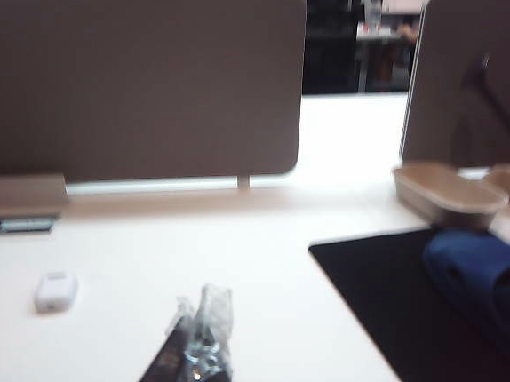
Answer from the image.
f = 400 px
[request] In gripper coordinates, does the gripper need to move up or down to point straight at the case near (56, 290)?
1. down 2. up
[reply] 1. down
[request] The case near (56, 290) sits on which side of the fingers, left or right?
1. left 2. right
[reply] 1. left
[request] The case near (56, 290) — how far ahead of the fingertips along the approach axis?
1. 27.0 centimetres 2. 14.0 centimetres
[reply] 1. 27.0 centimetres
